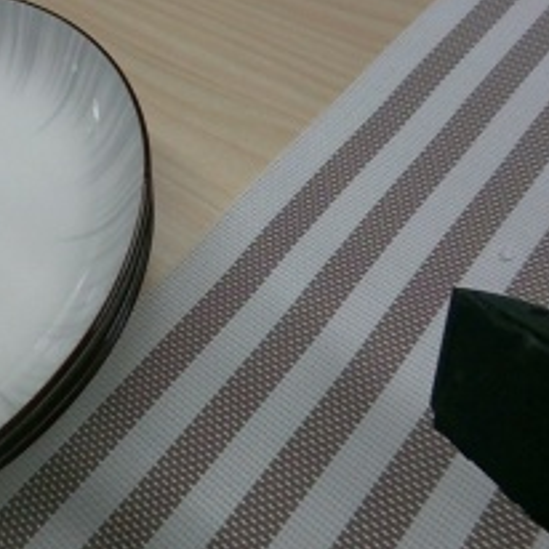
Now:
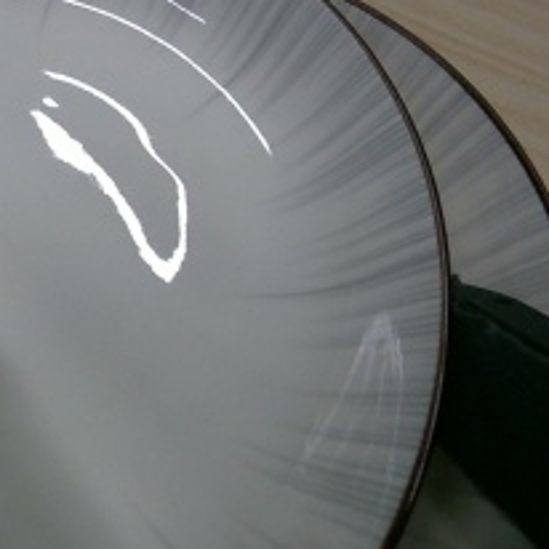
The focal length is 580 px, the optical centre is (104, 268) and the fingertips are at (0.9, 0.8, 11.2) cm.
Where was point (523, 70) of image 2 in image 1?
[212, 83]
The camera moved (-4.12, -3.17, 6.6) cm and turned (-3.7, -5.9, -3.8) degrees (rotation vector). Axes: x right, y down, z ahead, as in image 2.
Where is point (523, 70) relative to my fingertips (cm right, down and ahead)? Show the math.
In image 1: (212, 83)
Lens distortion: small
Corrected for the turn = (212, 83) rotated by (3.7, 5.9, 3.8) degrees = (293, 45)
Shift in x = 293 - 523 = -230 px
Pixels from centre = 293 - 104 = 189 px
Depth = (focal length × move right - pixels from centre × move ahead) / shift = (580 × (-4.12) - 189 × 6.6) / (-230) = (-2389.6 - 1247.4) / (-230) = -3637 / (-230) = 15.8 cm
Right of the camera ≈ 11.6 cm
Down from the camera ≈ -5.4 cm
From the fingertips = (right, down, depth) - fingertips = (11.6, -5.4, 15.8) - (0.9, 0.8, 11.2) = (10.7, -6.2, 4.6) cm
Would the fingertips close on that exact spot? no
